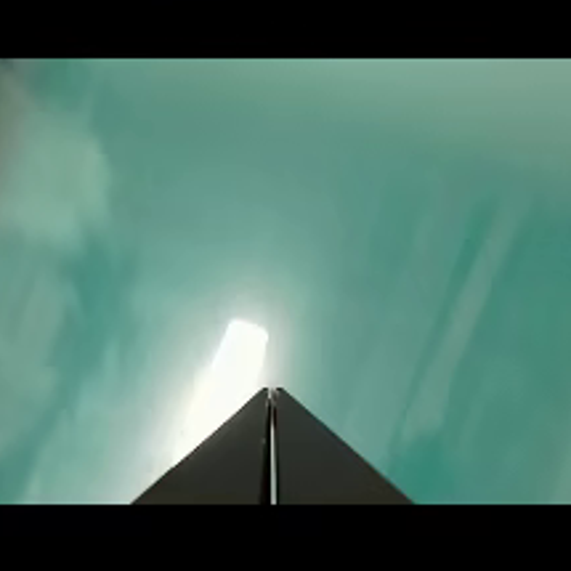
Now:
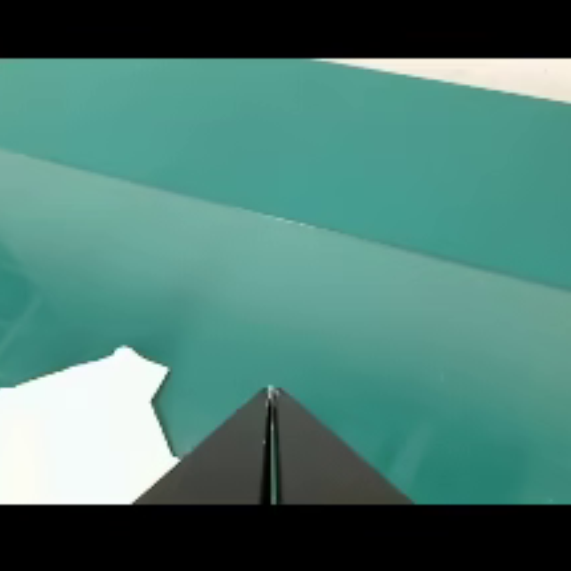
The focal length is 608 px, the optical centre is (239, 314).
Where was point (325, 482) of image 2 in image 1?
on the gripper
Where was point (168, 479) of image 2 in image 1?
on the gripper
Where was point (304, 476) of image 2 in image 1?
on the gripper
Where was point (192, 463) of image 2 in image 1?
on the gripper
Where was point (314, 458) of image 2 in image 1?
on the gripper
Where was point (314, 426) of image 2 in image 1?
on the gripper
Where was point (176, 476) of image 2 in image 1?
on the gripper
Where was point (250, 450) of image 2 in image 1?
on the gripper
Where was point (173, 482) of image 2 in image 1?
on the gripper
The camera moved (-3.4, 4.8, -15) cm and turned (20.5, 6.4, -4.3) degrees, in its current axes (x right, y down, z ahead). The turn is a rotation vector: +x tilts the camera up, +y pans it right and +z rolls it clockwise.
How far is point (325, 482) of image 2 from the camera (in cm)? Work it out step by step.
In image 1: it moves with the camera, so can't triangulate
Depth ~ 11.2 cm
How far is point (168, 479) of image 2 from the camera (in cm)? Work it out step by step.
In image 1: it moves with the camera, so can't triangulate
Depth ~ 11.2 cm
